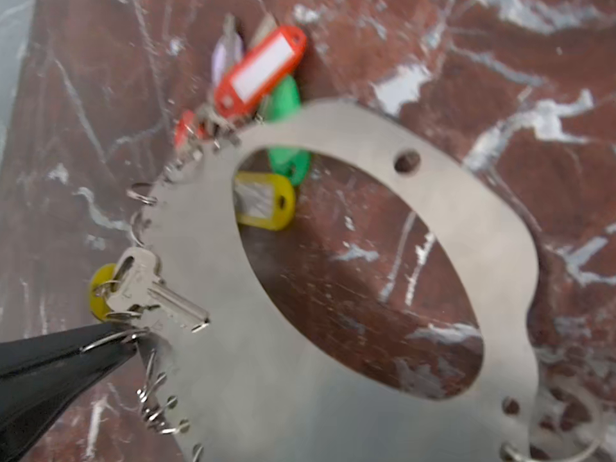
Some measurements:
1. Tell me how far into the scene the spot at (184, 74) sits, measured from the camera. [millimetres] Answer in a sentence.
The spot at (184, 74) has a depth from the camera of 259 millimetres.
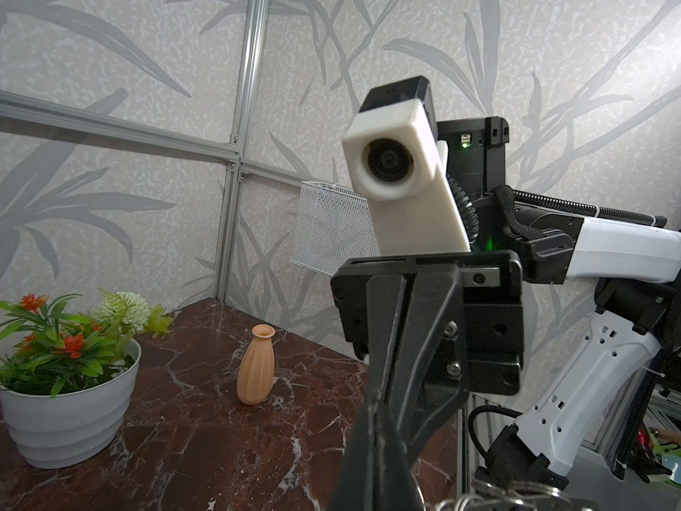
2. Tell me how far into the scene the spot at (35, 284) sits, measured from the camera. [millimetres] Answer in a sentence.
The spot at (35, 284) has a depth from the camera of 556 millimetres.
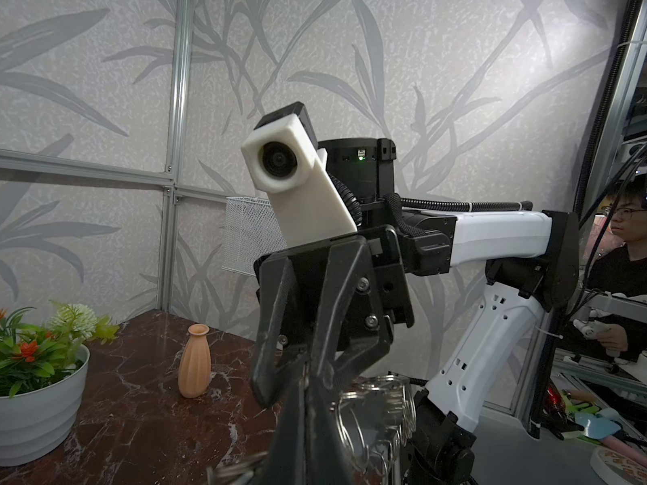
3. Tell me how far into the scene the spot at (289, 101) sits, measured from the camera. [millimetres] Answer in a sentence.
The spot at (289, 101) has a depth from the camera of 734 millimetres.
